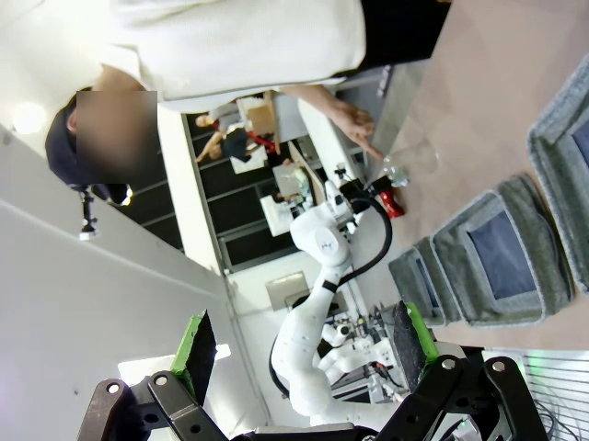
From where the picture was taken, point 24,339 is about 1.3 m away.
Point 265,222 appears at a camera distance of 5.6 m.
Point 226,409 has a depth from the camera of 3.6 m.
Looking through the camera, point 184,327 is about 3.4 m away.
Along the camera's viewing axis, point 77,407 is 1.5 m out.
The estimated depth of point 398,265 from the camera is 1.0 m.
